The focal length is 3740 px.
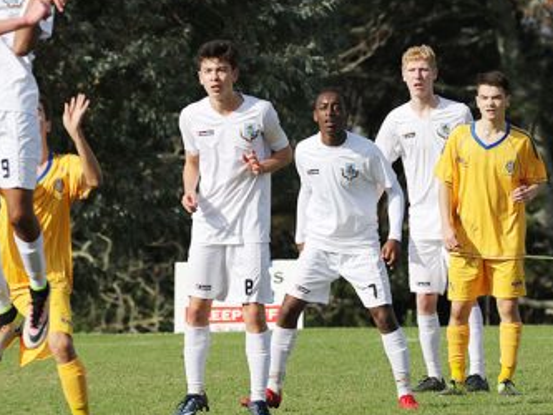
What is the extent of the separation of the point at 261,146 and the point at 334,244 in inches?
74.1

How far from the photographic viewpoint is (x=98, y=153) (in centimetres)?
6107

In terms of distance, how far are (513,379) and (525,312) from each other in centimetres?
5153

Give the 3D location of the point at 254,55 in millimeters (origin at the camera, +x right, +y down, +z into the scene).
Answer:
(-354, -2493, 61393)

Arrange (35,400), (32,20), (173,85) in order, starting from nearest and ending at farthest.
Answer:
(32,20) < (35,400) < (173,85)

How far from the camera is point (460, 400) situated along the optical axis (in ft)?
77.7

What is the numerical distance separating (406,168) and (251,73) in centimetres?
3526

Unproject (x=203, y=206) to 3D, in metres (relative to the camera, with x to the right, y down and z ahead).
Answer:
(-0.42, 0.00, 21.67)

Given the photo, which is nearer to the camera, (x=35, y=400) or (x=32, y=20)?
(x=32, y=20)

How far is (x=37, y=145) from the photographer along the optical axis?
59.1ft

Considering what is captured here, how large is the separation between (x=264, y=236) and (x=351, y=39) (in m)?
55.6

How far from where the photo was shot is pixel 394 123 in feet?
86.0

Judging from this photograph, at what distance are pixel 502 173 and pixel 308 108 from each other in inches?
1492

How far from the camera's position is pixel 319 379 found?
2784cm

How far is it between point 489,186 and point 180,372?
5.46m

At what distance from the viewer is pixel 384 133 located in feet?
86.1

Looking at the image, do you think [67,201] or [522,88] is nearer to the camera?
[67,201]

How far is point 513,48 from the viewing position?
7659 centimetres

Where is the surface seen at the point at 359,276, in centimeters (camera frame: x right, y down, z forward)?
(51, 43, 2322)

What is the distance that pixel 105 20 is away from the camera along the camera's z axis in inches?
2407

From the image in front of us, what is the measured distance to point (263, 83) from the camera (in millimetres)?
60525

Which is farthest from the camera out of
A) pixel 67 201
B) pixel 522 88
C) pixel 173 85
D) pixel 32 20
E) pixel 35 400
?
pixel 522 88

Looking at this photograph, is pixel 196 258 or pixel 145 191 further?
pixel 145 191
